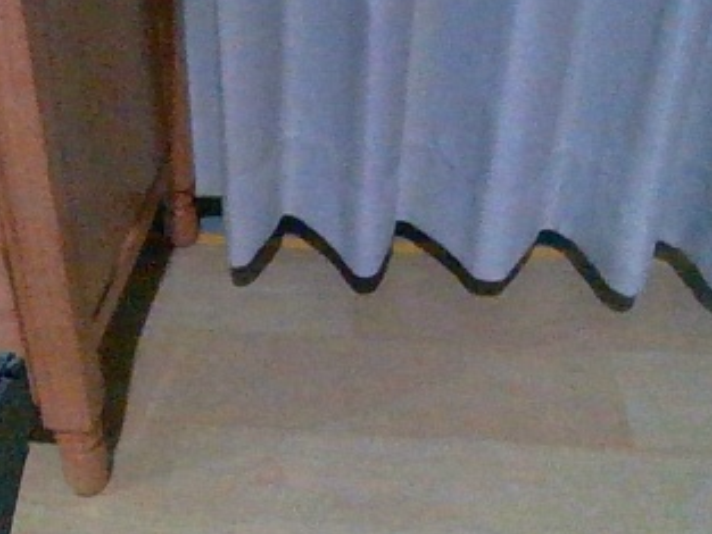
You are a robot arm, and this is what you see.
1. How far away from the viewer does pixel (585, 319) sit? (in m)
0.948 meters
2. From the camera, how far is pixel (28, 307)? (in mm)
588 millimeters
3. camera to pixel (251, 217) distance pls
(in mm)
914 millimeters
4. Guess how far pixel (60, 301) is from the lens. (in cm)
58.5 centimeters
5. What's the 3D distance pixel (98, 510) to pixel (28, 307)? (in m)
0.230 meters
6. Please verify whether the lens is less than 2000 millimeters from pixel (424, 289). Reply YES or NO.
YES
